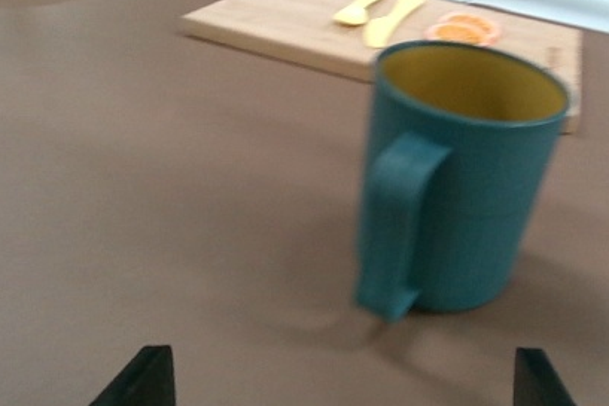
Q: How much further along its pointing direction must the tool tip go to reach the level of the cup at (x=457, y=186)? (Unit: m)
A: 0.06 metres
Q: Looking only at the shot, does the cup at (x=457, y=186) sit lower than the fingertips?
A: no
